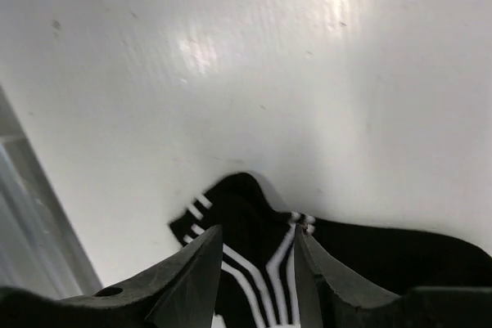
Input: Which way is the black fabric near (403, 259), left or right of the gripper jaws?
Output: right
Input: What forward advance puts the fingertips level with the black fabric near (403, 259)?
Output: 11mm
